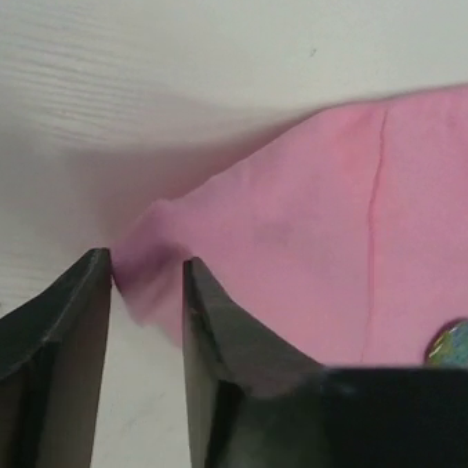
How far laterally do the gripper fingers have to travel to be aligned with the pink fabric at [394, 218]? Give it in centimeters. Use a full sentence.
The arm's lateral step to align the jaws with the pink fabric is 12.5 centimetres right.
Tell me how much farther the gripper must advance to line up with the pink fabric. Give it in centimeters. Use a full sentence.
Counting only the direction the gripper points, the pink fabric is ahead of the jaw tips by 9.5 centimetres.
